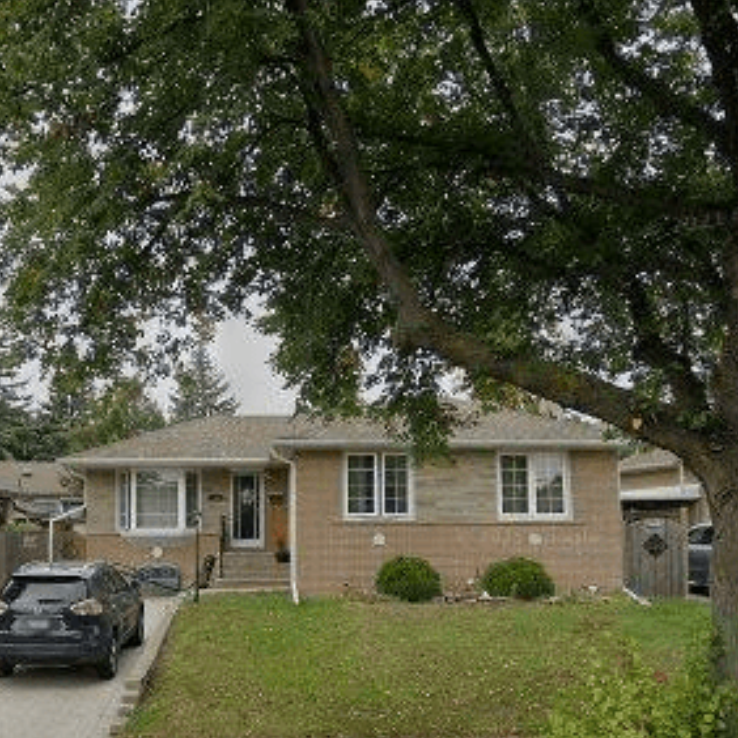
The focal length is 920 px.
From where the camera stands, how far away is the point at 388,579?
18.5 meters

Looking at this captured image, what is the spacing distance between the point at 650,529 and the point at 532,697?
12.6 meters

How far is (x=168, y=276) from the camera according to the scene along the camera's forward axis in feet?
24.7

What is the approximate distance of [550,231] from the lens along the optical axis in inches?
297

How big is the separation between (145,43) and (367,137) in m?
1.95

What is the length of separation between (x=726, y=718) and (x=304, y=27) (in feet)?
16.0

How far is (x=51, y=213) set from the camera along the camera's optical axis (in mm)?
6090

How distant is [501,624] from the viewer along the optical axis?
14982mm

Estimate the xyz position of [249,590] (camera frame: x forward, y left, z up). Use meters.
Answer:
(21.25, 2.85, -5.30)

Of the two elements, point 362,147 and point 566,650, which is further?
point 566,650

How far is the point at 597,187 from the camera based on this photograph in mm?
6843

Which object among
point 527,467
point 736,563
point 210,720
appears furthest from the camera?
point 527,467

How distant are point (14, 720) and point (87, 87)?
6.54 metres

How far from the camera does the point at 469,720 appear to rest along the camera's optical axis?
29.5 feet

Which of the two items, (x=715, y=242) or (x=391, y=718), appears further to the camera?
(x=391, y=718)

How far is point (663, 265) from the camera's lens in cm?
705

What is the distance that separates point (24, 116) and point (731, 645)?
18.9 ft

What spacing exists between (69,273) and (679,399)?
4.32 m

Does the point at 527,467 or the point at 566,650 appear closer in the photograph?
the point at 566,650

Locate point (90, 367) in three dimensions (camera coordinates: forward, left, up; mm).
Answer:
(7405, 2303, 9)

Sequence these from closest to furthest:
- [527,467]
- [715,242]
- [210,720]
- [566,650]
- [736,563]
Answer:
1. [736,563]
2. [715,242]
3. [210,720]
4. [566,650]
5. [527,467]

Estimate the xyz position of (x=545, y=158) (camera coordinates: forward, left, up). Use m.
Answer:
(6.96, -1.16, 1.39)

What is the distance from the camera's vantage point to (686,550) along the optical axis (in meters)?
21.6
